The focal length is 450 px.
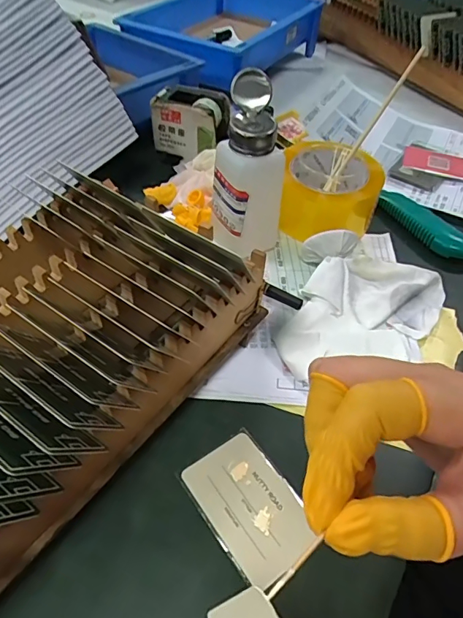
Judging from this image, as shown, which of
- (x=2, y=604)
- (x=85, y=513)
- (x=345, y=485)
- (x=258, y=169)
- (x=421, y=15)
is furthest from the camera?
(x=421, y=15)

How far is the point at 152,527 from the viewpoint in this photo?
0.903 feet

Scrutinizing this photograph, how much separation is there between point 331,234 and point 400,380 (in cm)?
25.5

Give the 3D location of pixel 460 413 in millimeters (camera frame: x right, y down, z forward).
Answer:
(80, 37, 158)

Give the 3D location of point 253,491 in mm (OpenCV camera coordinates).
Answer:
(14, 119, 293)

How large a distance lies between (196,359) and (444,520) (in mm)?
210

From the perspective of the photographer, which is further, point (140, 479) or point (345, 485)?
point (140, 479)

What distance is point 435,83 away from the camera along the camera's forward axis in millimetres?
659

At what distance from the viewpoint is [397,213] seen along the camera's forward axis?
1.593 ft

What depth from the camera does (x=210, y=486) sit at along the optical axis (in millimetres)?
294

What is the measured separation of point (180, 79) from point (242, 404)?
1.331ft

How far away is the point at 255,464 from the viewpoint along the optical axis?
30.5cm

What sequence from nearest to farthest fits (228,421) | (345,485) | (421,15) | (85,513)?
(345,485), (85,513), (228,421), (421,15)

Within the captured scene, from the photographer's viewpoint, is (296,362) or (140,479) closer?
(140,479)

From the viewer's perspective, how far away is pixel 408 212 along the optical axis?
480 mm

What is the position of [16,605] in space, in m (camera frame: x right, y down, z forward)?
(-0.115, 0.159, 0.242)

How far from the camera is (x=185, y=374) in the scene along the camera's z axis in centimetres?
32.5

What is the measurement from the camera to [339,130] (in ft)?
1.834

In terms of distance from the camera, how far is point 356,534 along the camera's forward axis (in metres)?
0.149

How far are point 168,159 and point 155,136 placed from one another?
30mm

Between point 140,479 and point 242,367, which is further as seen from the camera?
point 242,367

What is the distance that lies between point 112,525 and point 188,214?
0.297 metres

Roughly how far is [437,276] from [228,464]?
27.2 cm
